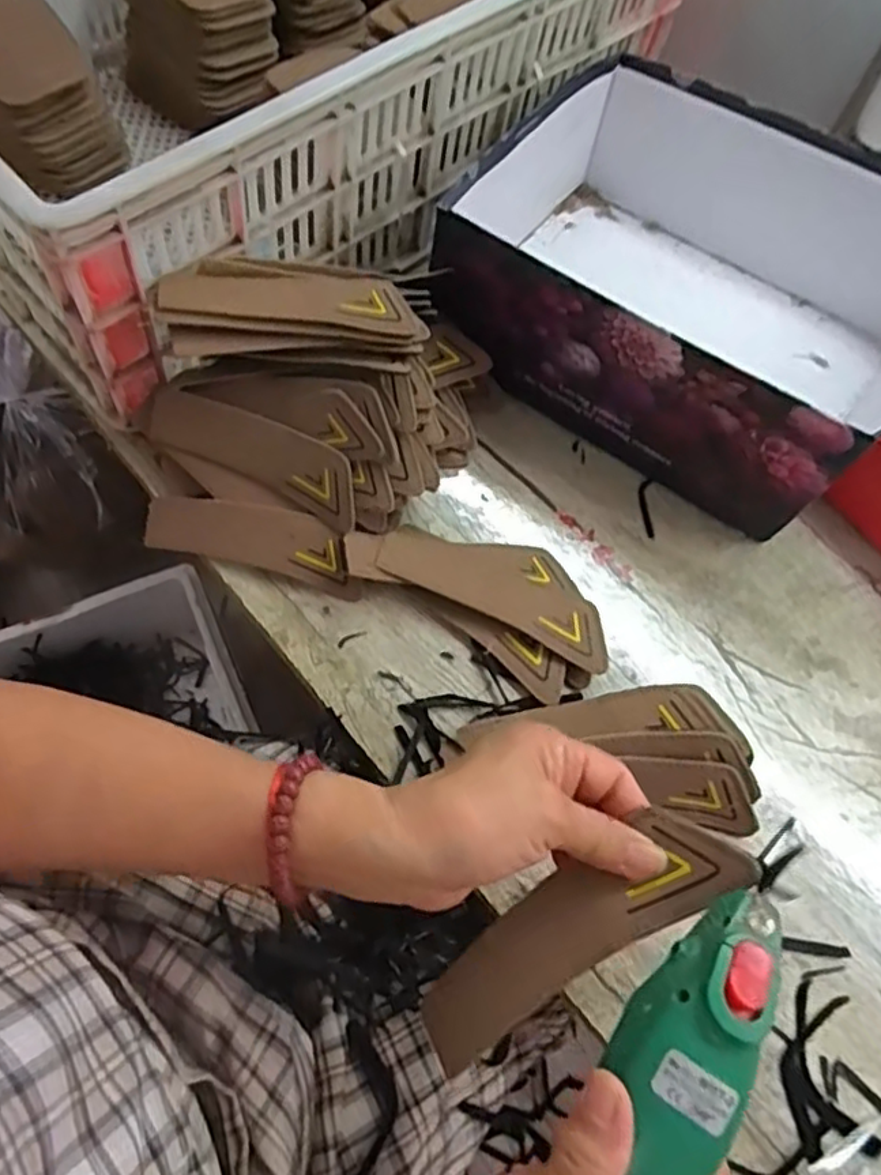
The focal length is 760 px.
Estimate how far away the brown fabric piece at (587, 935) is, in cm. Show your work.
Edge pixels: (430, 1042), (737, 847)
Actual size: about 15.2 cm
Apparent size = sqrt((737 - 430)^2 + (1042 - 847)^2) = 364 px
Depth = focal length * actual size / apparent size = 760 * 15.2 / 364 = 31.7 cm
